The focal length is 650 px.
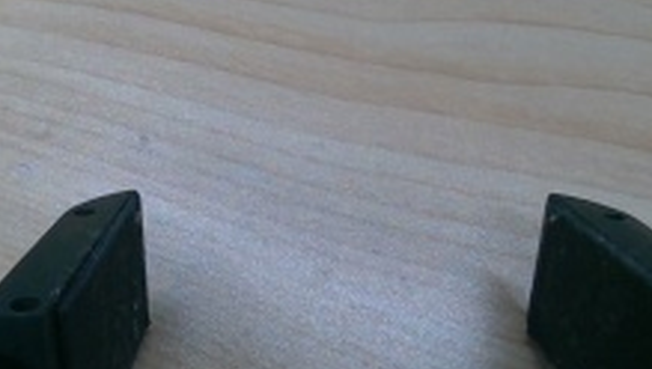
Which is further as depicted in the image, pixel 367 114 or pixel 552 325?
pixel 367 114

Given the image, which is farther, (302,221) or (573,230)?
(302,221)

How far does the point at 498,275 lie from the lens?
11.1 centimetres

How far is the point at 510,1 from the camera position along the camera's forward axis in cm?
14.5

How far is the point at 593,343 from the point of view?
0.261ft

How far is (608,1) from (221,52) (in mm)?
84

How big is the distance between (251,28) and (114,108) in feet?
0.110

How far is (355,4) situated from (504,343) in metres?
0.078

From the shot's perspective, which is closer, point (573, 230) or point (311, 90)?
point (573, 230)

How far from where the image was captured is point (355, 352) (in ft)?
0.336

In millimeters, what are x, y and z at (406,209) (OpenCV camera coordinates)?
(14, 5, 116)

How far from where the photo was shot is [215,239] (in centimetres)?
11.1

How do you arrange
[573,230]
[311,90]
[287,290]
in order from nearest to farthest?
[573,230] → [287,290] → [311,90]

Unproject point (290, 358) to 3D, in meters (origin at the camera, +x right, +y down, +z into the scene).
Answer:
(-0.006, 0.028, 0.101)

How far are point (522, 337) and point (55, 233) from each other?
0.073m

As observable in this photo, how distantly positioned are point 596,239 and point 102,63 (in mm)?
98

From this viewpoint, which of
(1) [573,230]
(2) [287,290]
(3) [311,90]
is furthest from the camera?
(3) [311,90]

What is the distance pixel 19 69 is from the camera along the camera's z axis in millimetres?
129

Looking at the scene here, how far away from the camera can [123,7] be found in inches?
5.46

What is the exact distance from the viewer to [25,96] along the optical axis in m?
0.126

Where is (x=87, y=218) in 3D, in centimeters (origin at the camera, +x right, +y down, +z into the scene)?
(-3.1, 0.4, 8.2)

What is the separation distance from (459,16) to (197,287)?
0.264 ft

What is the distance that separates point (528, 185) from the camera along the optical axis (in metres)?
0.120
